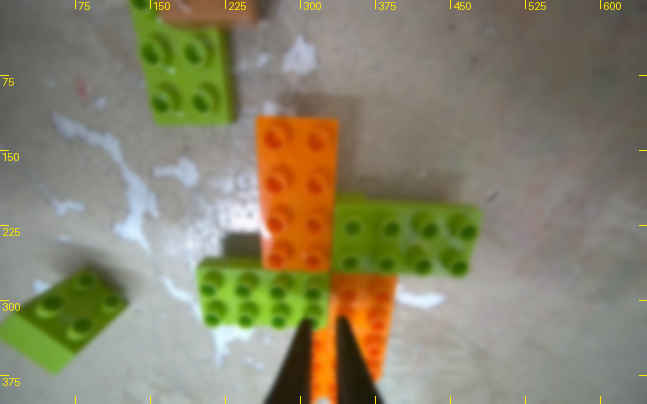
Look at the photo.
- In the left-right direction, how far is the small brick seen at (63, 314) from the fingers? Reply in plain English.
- Roughly 12.7 cm to the left.
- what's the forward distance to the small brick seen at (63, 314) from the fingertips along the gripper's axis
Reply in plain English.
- I'd say 1.2 cm.
